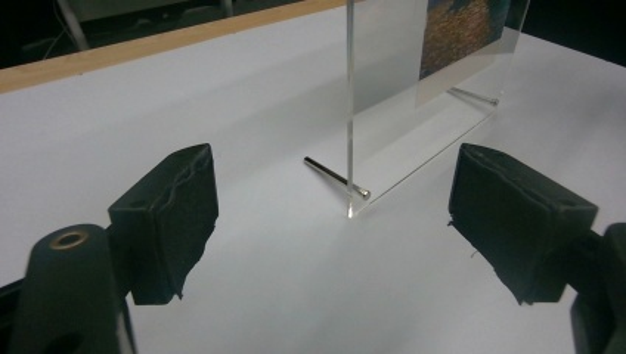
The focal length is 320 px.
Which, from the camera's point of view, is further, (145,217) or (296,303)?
(296,303)

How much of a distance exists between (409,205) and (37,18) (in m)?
1.923

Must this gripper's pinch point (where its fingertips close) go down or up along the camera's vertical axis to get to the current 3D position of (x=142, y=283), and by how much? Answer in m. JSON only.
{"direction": "down", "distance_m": 0.029}

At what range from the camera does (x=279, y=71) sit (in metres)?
0.394

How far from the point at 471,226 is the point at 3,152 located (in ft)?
1.147

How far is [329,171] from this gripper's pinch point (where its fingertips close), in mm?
163

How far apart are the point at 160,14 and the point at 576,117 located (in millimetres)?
2250

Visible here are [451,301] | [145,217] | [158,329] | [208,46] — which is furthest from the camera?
[208,46]

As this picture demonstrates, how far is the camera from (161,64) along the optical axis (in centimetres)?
38.5

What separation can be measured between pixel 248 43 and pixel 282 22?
0.098m

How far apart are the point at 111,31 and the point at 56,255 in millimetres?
2289

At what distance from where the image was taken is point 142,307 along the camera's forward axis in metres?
0.187

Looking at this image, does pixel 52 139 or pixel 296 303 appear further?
pixel 52 139

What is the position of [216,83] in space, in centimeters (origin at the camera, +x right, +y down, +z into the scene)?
(-11.0, -10.7, 36.3)

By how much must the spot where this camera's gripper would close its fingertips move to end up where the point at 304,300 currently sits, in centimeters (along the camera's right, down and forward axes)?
(-1.0, 8.0, 8.9)

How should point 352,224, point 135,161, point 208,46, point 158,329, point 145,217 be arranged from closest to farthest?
point 145,217 → point 158,329 → point 352,224 → point 135,161 → point 208,46

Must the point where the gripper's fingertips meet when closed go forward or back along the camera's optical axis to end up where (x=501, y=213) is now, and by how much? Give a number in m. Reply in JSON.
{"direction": "back", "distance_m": 0.027}

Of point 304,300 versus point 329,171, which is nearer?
point 304,300

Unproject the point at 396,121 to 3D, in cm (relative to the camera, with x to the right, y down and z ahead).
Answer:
(6.3, -4.2, 24.1)

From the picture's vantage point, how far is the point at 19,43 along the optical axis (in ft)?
5.007

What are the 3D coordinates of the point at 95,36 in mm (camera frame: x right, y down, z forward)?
(-1261, -818, 1838)

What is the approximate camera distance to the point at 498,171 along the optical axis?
0.082m

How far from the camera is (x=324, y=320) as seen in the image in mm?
189

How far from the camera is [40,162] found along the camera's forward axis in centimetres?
25.9

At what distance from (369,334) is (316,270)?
0.050 meters

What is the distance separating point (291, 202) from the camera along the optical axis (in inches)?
9.87

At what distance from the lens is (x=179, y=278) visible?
0.076m
